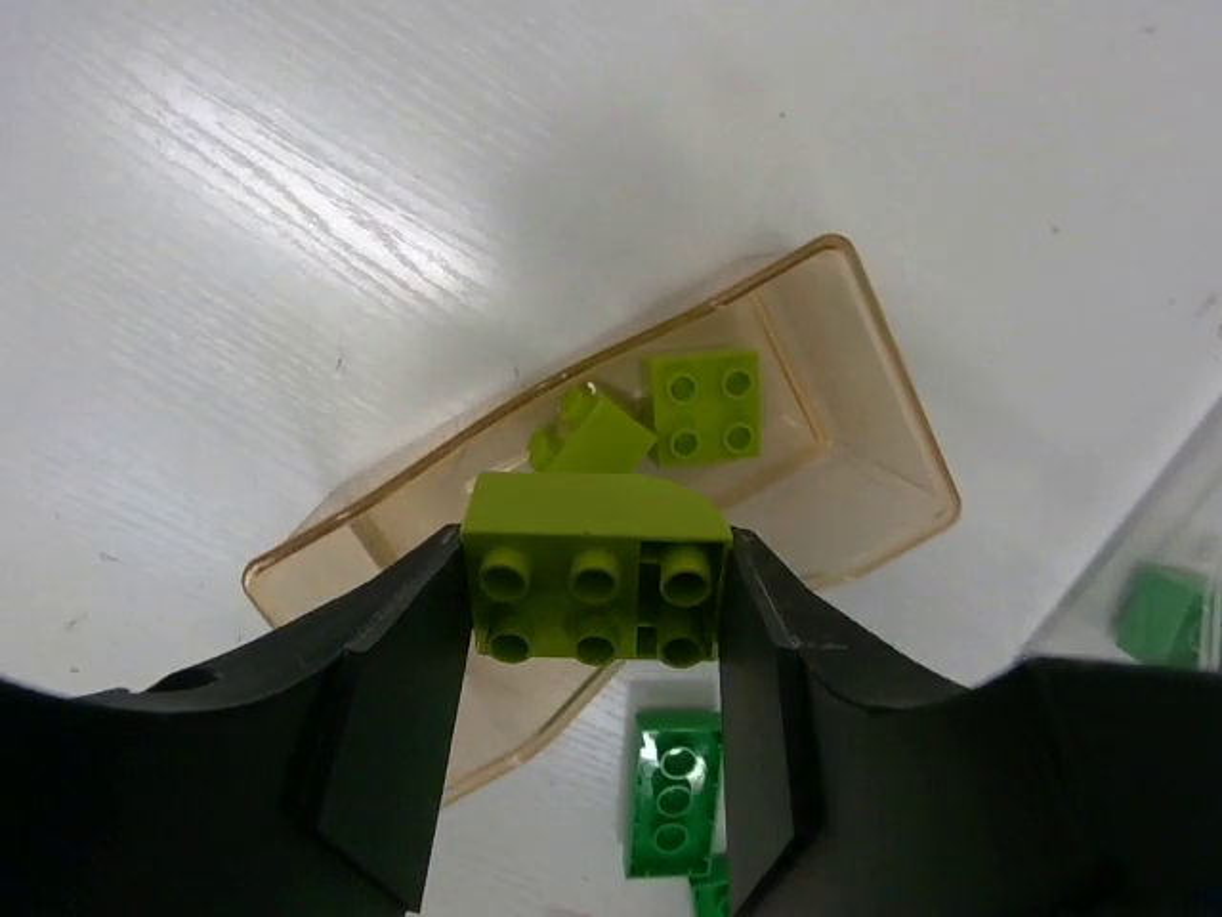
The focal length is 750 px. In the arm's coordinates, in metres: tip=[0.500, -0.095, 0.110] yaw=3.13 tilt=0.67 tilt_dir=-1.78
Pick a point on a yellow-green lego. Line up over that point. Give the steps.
Yellow-green lego: at (592, 568)
Spot straight below the gripper: (580, 549)
Error right in the image ≈ 0.000 m
Error up in the image ≈ 0.004 m
Image right, in the arm's axes = (cos(yaw), sin(yaw)) = (cos(3.13), sin(3.13)) = (-1.000, 0.012)
Image up, in the arm's axes = (-sin(yaw), cos(yaw)) = (-0.012, -1.000)
Move = error right × image right + error up × image up = 0.000 × (-1.000, 0.012) + 0.004 × (-0.012, -1.000) = (0.000, -0.004) m
New position = tip + move = (0.500, -0.095) + (0.000, -0.004) = (0.500, -0.099) m
Distance to move = √(0.000² + (-0.004)²) = 0.004 m
Lined up already (within 0.02 m)? 0.004 < 0.02, so yes
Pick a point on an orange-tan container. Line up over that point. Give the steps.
Orange-tan container: at (846, 488)
Spot straight below the gripper: (580, 549)
Error right in the image ≈ 0.088 m
Error up in the image ≈ -0.008 m, ignoring height (the point only appears above the landing spot because of the viewpoint)
Image right, in the arm's axes = (cos(yaw), sin(yaw)) = (cos(3.13), sin(3.13)) = (-1.000, 0.012)
Image up, in the arm's axes = (-sin(yaw), cos(yaw)) = (-0.012, -1.000)
Move = error right × image right + error up × image up = 0.088 × (-1.000, 0.012) + (-0.008) × (-0.012, -1.000) = (-0.088, 0.009) m
New position = tip + move = (0.500, -0.095) + (-0.088, 0.009) = (0.412, -0.086) m
Distance to move = √((-0.088)² + 0.009²) = 0.088 m
Lined up already (within 0.02 m)? 0.088 ≥ 0.02, so no
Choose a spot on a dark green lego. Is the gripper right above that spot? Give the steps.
Dark green lego: at (676, 782)
Spot straight below the gripper: (580, 549)
Error right in the image ≈ 0.042 m
Error up in the image ≈ -0.119 m
Image right, in the arm's axes = (cos(yaw), sin(yaw)) = (cos(3.13), sin(3.13)) = (-1.000, 0.012)
Image up, in the arm's axes = (-sin(yaw), cos(yaw)) = (-0.012, -1.000)
Move = error right × image right + error up × image up = 0.042 × (-1.000, 0.012) + (-0.119) × (-0.012, -1.000) = (-0.041, 0.120) m
New position = tip + move = (0.500, -0.095) + (-0.041, 0.120) = (0.459, 0.025) m
Distance to move = √((-0.041)² + 0.120²) = 0.127 m
Lined up (within 0.02 m)? 0.127 ≥ 0.02, so no
